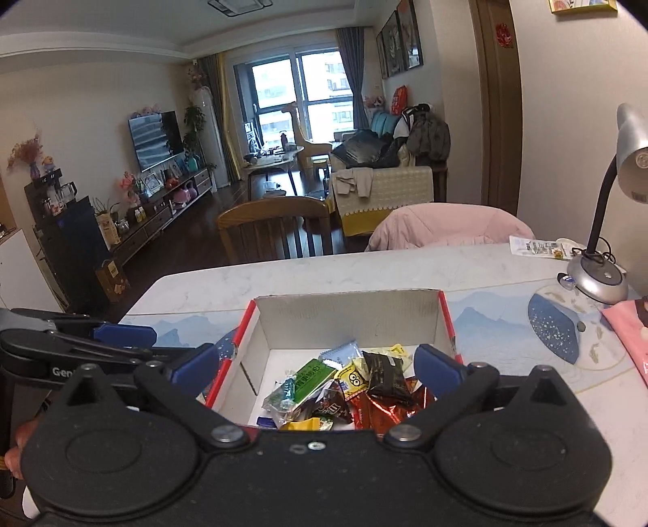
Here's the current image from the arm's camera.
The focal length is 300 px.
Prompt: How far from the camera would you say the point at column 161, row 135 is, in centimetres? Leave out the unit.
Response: 339.3

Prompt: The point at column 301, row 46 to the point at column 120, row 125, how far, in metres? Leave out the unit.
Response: 2.965

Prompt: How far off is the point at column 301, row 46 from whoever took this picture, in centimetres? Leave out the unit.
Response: 373.0

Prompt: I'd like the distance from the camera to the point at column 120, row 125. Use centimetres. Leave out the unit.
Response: 260.4

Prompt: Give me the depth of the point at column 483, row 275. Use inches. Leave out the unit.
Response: 22.7

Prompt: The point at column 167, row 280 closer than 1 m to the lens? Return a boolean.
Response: true

